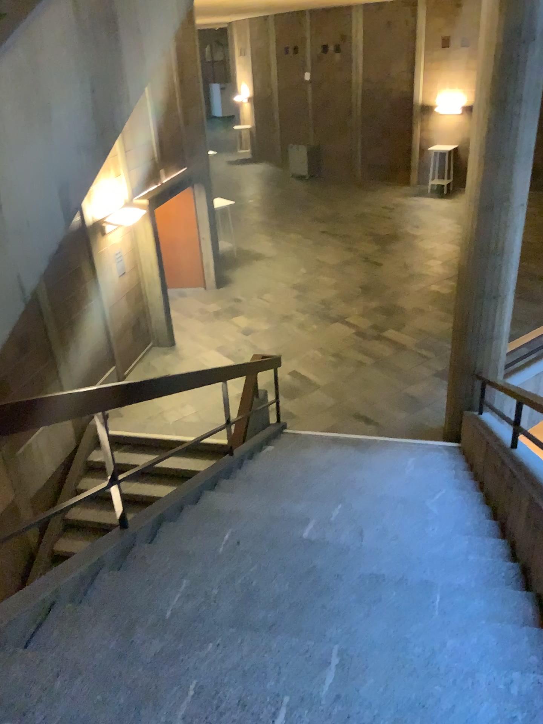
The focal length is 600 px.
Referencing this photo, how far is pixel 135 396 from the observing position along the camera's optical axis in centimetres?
293

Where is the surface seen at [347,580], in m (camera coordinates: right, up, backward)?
(0.36, -1.04, -2.77)

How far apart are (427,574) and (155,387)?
162 cm

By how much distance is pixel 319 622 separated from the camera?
2350mm

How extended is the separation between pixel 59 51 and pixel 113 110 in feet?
1.87

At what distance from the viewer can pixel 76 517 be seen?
112 inches

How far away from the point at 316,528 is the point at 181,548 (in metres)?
0.82

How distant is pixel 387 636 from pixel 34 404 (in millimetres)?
1589

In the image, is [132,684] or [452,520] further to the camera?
[452,520]

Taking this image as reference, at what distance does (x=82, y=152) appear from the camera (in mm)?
2859

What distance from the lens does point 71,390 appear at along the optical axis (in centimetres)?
248

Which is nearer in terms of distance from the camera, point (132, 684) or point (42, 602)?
point (132, 684)

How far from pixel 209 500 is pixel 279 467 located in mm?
1045

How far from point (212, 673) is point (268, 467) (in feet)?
9.46

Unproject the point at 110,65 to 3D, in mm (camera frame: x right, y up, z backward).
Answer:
(-834, 1506, -3127)

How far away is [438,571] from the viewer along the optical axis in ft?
9.53

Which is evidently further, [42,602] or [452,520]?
[452,520]

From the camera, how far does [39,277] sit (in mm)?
2574

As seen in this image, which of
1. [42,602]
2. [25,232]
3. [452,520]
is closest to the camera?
[42,602]

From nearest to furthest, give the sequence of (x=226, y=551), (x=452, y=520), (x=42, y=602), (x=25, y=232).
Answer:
(x=42, y=602), (x=25, y=232), (x=226, y=551), (x=452, y=520)

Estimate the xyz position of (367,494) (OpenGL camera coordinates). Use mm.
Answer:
(682, -986, -4203)

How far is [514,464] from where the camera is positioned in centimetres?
353

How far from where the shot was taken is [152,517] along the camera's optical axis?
3.39m
